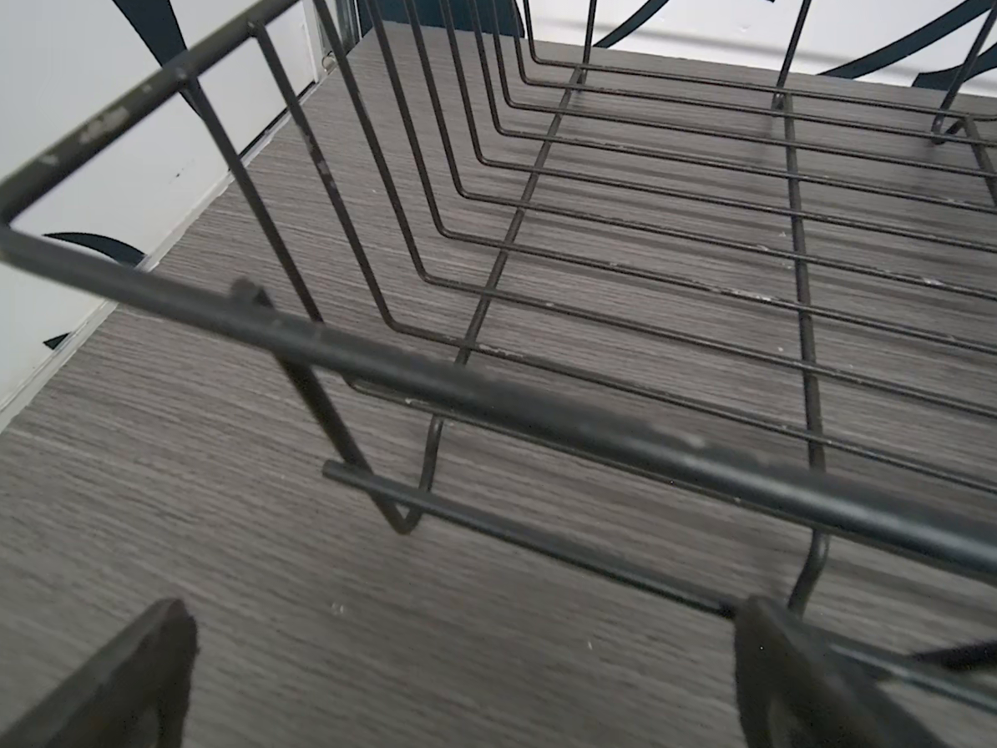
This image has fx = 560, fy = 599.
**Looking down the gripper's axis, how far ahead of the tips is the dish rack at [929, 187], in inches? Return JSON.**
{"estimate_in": 8.4}

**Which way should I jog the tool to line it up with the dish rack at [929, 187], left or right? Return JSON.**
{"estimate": "right"}

